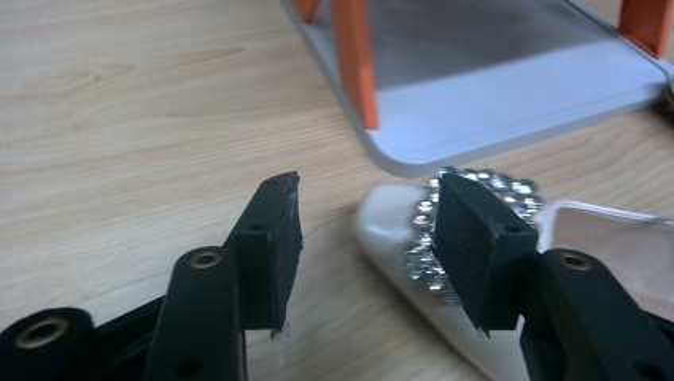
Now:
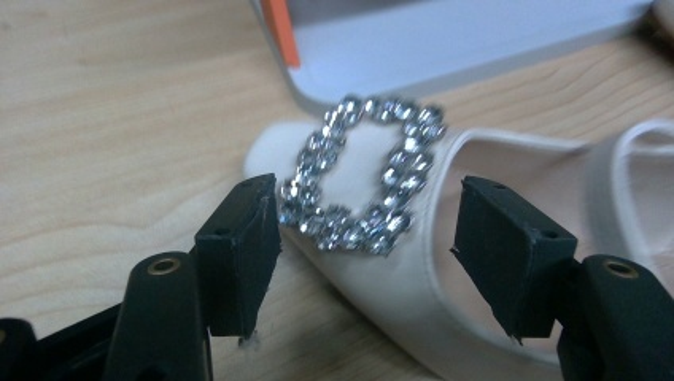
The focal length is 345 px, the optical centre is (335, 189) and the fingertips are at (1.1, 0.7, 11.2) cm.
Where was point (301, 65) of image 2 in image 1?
[380, 128]
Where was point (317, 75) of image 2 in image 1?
[394, 136]
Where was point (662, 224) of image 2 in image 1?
out of view
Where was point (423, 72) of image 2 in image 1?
[485, 136]
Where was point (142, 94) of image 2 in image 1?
[231, 146]
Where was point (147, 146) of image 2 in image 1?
[243, 195]
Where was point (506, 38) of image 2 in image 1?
[548, 109]
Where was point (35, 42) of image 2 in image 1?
[127, 92]
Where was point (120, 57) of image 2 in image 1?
[206, 110]
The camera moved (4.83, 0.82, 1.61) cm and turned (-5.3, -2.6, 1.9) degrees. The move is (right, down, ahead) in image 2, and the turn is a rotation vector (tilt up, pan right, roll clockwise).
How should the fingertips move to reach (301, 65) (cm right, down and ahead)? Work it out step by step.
In image 1: (380, 128)
Lens distortion: small
Corrected for the turn = (380, 128) rotated by (5.3, 2.6, -1.9) degrees = (395, 92)
Parallax in x = 395 - 301 = 94 px
Pixels from centre = 395 - 335 = 60 px
Depth = (focal length · move right - pixels from centre · move ahead) / parallax = (345 · 4.83 - 60 · 1.61) / 94 = (1666.35 - 96.6) / 94 = 1569.75 / 94 = 16.7 cm
Right of the camera = (x - centre x) · depth / focal length = (301 - 335) · 16.7 / 345 = -1.6 cm
Down from the camera = (y - centre y) · depth / focal length = (65 - 189) · 16.7 / 345 = -6.0 cm
Offset = (right, down, depth) - fingertips = (-1.6, -6.0, 16.7) - (1.1, 0.7, 11.2) = (-2.7, -6.7, 5.5) cm
Between the fingers? no
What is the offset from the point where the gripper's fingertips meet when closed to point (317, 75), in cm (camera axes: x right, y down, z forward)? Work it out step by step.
In image 1: (394, 136)
Lens distortion: small
Corrected for the turn = (394, 136) rotated by (5.3, 2.6, -1.9) degrees = (409, 100)
Parallax in x = 409 - 317 = 92 px
Pixels from centre = 409 - 335 = 74 px
Depth = (focal length · move right - pixels from centre · move ahead) / parallax = (345 · 4.83 - 74 · 1.61) / 92 = (1666.35 - 119.14) / 92 = 1547.21 / 92 = 16.8 cm
Right of the camera = (x - centre x) · depth / focal length = (317 - 335) · 16.8 / 345 = -0.9 cm
Down from the camera = (y - centre y) · depth / focal length = (75 - 189) · 16.8 / 345 = -5.6 cm
Offset = (right, down, depth) - fingertips = (-0.9, -5.6, 16.8) - (1.1, 0.7, 11.2) = (-2.0, -6.3, 5.6) cm
Between the fingers? no
